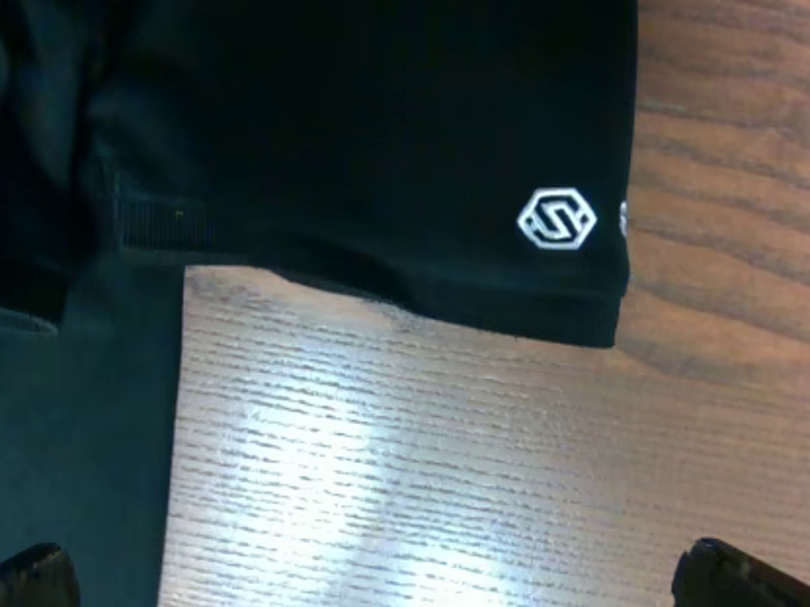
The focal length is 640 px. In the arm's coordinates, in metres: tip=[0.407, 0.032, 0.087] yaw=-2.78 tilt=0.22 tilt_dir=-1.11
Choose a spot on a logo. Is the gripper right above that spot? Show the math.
Logo: pixel (557, 221)
Where the gripper would land: (381, 387)
Error right in the image ≈ 0.044 m
Error up in the image ≈ 0.050 m
Image right, in the arm's axes = (cos(yaw), sin(yaw)) = (cos(-2.78), sin(-2.78)) = (-0.935, -0.354)
Image up, in the arm's axes = (-sin(yaw), cos(yaw)) = (0.354, -0.935)
Move = error right * image right + error up * image up = 0.044 * (-0.935, -0.354) + 0.050 * (0.354, -0.935) = (-0.023, -0.062) m
Goal = tip + move = (0.407, 0.032) + (-0.023, -0.062) = (0.384, -0.030) m
Distance to move = sqrt((-0.023)^2 + (-0.062)^2) = 0.066 m
Lined up (within 0.02 m)? 0.066 >= 0.02, so no
